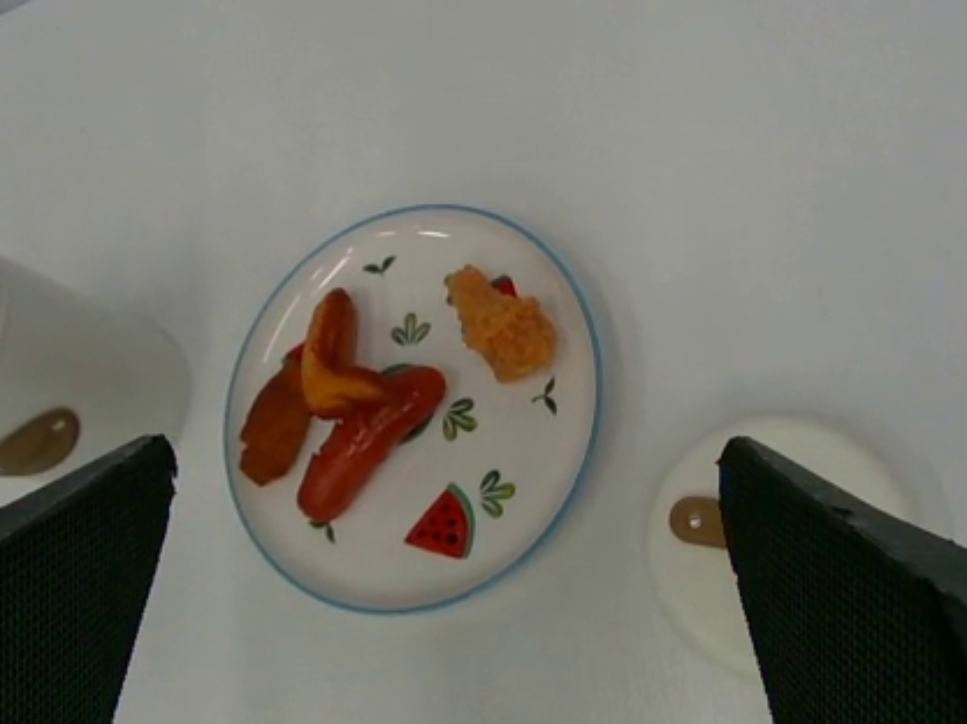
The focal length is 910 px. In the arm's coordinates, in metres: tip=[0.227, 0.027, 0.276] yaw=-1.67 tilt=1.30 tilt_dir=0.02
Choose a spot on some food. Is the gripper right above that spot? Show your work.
Food: at (504, 328)
Where the gripper would land: (697, 596)
Error right in the picture ≈ -0.074 m
Error up in the picture ≈ 0.122 m
Picture right, in the arm's axes = (cos(yaw), sin(yaw)) = (cos(-1.67), sin(-1.67)) = (-0.099, -0.995)
Picture up, in the arm's axes = (-sin(yaw), cos(yaw)) = (0.995, -0.099)
Move = error right · picture right + error up · picture up = -0.074 · (-0.099, -0.995) + 0.122 · (0.995, -0.099) = (0.129, 0.062) m
Target = tip + move = (0.227, 0.027) + (0.129, 0.062) = (0.356, 0.089) m
Distance to move = √(0.129² + 0.062²) = 0.143 m
Lined up (within 0.02 m)? 0.143 ≥ 0.02, so no
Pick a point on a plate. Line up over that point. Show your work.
Plate: at (499, 460)
Where the gripper would land: (697, 596)
Error right in the picture ≈ -0.087 m
Error up in the picture ≈ 0.067 m
Picture right, in the arm's axes = (cos(yaw), sin(yaw)) = (cos(-1.67), sin(-1.67)) = (-0.099, -0.995)
Picture up, in the arm's axes = (-sin(yaw), cos(yaw)) = (0.995, -0.099)
Move = error right · picture right + error up · picture up = -0.087 · (-0.099, -0.995) + 0.067 · (0.995, -0.099) = (0.075, 0.080) m
Target = tip + move = (0.227, 0.027) + (0.075, 0.080) = (0.302, 0.107) m
Distance to move = √(0.075² + 0.080²) = 0.110 m
Lined up before moving (within 0.02 m)? 0.110 ≥ 0.02, so no
